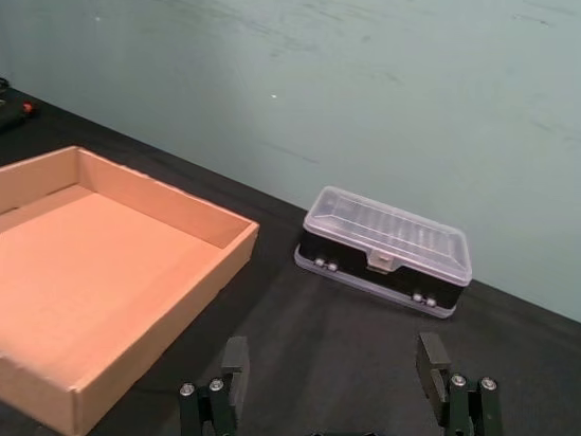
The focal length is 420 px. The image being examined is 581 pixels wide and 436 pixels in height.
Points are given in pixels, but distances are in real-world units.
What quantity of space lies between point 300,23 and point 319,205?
410mm

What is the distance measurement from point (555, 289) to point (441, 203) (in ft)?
0.776

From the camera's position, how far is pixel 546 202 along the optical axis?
63.5 centimetres

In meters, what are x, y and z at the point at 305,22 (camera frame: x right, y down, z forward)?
(0.024, -0.319, 0.670)

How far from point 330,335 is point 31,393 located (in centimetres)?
19.8

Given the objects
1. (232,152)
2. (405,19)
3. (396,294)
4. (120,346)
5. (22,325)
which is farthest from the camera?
(232,152)

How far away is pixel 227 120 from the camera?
80.0 centimetres

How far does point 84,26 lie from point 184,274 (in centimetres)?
74.5

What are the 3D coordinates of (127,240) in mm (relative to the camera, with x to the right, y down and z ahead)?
(-141, 20, 363)

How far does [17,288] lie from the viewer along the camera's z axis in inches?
11.44

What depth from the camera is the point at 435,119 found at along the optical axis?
0.650 meters

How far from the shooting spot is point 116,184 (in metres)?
0.402

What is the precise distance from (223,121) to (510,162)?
51.0 centimetres

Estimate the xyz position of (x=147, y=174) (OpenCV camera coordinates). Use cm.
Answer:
(-16.2, -5.0, 47.5)

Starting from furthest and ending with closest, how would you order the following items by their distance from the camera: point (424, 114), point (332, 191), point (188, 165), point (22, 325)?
point (424, 114), point (188, 165), point (332, 191), point (22, 325)

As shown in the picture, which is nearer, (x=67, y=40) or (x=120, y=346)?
(x=120, y=346)

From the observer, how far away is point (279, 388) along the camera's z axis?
275 millimetres

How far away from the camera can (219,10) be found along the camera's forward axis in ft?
2.357

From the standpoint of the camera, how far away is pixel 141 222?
0.391 m

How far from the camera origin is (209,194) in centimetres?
46.9

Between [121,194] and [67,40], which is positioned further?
[67,40]

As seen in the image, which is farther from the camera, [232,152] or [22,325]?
[232,152]

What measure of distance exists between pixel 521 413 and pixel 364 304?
5.58 inches
